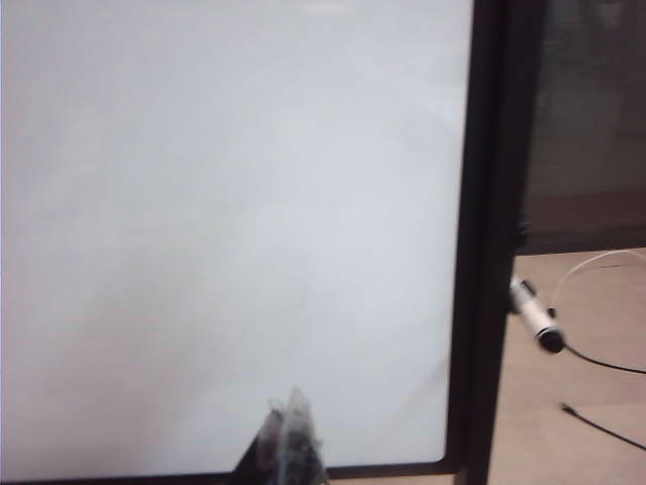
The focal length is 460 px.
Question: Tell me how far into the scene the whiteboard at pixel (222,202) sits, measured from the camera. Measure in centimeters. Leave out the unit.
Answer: 30.8

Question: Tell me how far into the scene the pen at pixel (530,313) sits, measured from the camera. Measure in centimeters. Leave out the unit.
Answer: 30.2

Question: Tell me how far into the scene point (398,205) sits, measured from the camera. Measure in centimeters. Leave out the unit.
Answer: 30.7

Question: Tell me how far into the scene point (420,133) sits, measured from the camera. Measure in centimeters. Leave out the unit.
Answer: 28.6

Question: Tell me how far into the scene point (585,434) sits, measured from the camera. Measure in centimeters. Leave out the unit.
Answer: 121.8

